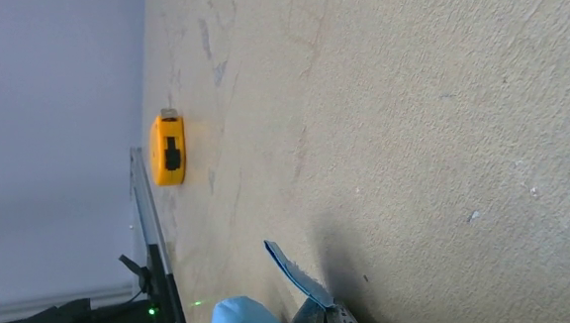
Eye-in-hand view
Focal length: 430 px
What's the depth of point column 112, row 269 in this frame (millimetres)?
roughly 780 mm
Can you see whether point column 304, row 43 or point column 390, row 56 is farther from the camera?
point column 304, row 43
Find the depth of point column 325, row 319. Report lengths in millimetres.
roughly 107 mm
How far is point column 48, row 11 beyond point column 564, row 55 as seen from the camera (millimetres)?
roughly 468 mm
Estimate depth: point column 445, row 161. Report lengths in millimetres.
roughly 101 mm
Between point column 390, row 56 and point column 325, row 319, what's the distance (millimetres)?
roughly 73 mm
Taking depth into account, what's the distance between point column 445, row 161 and point column 48, row 11 (millimetres)?
roughly 566 mm
